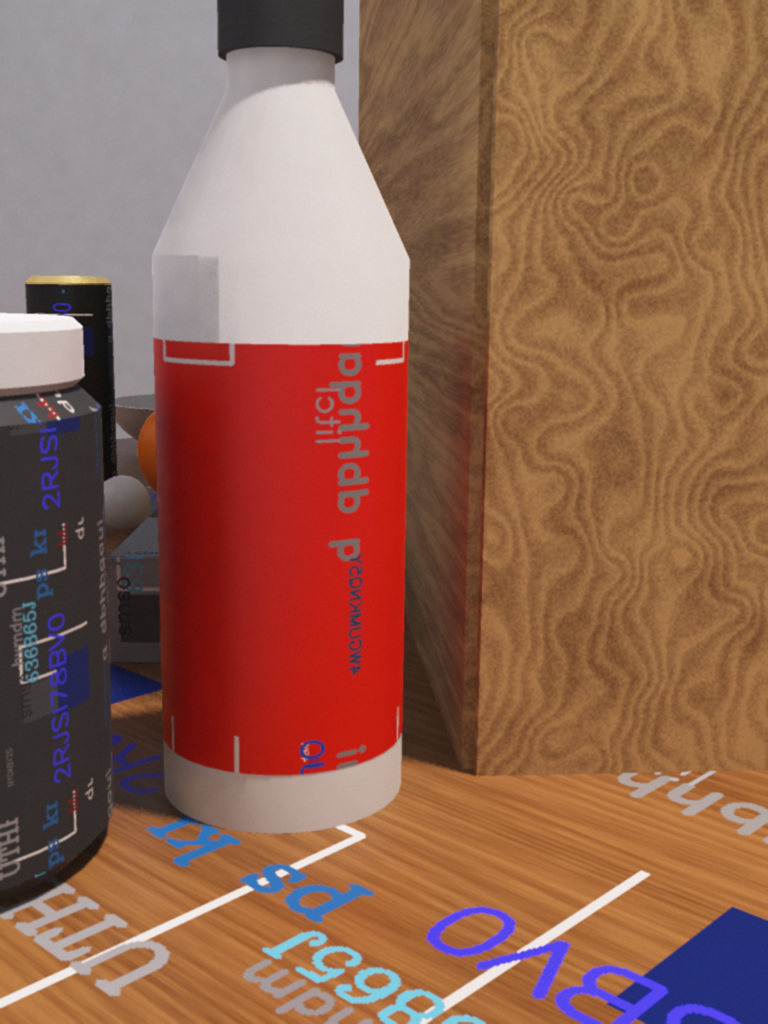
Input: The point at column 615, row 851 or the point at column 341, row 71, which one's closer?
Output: the point at column 615, row 851
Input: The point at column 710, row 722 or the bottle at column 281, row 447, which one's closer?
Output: the bottle at column 281, row 447
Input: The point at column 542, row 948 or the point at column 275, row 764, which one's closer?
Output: the point at column 542, row 948
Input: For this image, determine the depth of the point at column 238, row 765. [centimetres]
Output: 28.5 centimetres
